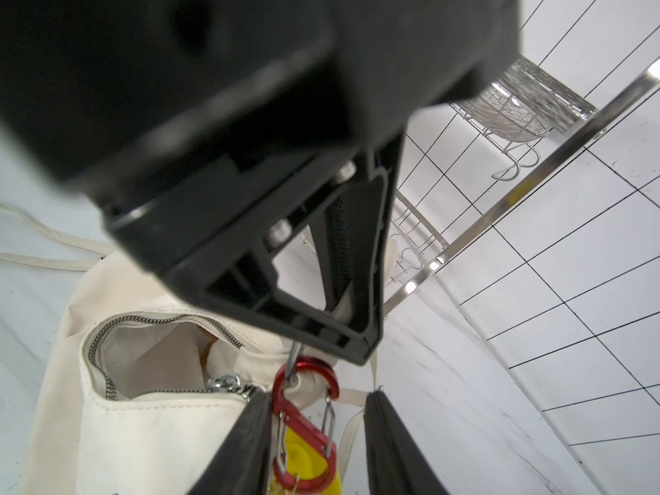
Hit the bag located at (133,421) sideways toward the farthest side edge of the frame. Which way is that, left or right?
Answer:
right
To push the cream strap located at (72,265) off the farther of the photo's left and right edges, which side of it do I poke, left or right?
Answer:
left
Turning the photo 90 degrees so its right edge becomes the bottom, would the cream strap located at (72,265) be above or below the gripper?
Answer:
above
